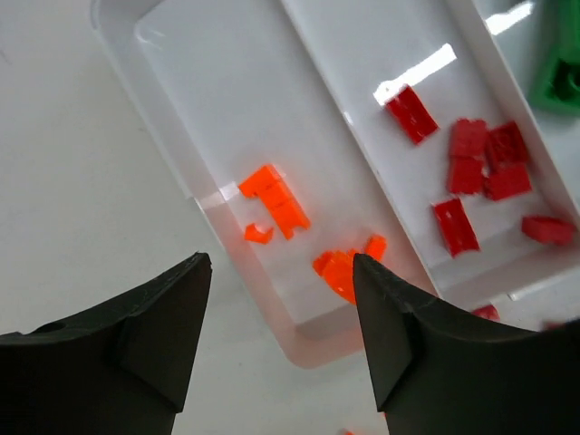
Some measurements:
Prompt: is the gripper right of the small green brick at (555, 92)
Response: No.

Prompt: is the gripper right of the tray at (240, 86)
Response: Yes.

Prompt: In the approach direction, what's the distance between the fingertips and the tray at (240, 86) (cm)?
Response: The tray at (240, 86) is 13.6 cm ahead.

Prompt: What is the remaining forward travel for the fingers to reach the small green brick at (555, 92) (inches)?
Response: It's 3.3 in.

